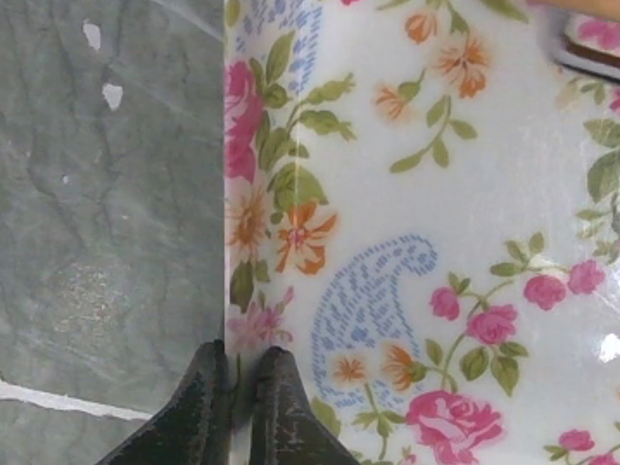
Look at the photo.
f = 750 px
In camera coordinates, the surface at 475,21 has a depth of twelve centimetres.
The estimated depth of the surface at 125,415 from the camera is sixteen centimetres.
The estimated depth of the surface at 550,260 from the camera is fourteen centimetres.
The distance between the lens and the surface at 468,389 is fifteen centimetres.
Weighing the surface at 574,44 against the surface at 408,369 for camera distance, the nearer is the surface at 574,44.
